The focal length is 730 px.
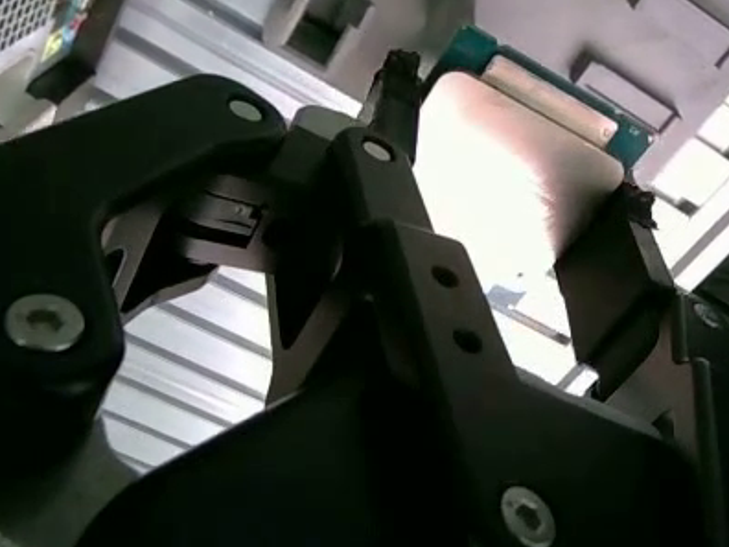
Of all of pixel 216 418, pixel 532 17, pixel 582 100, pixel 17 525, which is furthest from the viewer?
pixel 216 418

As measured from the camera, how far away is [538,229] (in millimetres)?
152

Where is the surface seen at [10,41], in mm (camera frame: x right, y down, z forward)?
(-140, -93, 300)

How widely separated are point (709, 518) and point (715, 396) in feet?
0.07

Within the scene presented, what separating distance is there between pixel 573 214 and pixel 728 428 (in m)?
0.07

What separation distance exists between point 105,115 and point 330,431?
0.164 feet

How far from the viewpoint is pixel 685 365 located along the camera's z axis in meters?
0.10

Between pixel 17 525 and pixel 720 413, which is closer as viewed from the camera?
pixel 17 525

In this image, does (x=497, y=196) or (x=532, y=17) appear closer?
(x=497, y=196)

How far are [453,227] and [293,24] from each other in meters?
0.21

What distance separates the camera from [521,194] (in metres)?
0.15

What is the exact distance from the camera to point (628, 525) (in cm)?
7.3

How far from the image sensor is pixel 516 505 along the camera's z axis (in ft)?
0.21

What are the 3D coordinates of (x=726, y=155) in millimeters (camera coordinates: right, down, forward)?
(200, -64, 380)

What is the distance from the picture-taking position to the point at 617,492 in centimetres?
7.6

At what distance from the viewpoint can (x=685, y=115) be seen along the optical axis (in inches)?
14.17

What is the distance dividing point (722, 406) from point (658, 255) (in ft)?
0.16

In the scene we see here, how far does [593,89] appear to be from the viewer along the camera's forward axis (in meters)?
0.35

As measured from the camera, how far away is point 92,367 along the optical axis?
6.6 centimetres

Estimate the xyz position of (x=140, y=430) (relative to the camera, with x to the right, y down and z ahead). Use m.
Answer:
(-0.162, 0.114, 0.569)

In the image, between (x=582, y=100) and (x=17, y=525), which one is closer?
(x=17, y=525)

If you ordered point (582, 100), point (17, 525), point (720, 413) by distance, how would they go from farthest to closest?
point (582, 100), point (720, 413), point (17, 525)

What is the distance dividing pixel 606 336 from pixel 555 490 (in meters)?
0.07
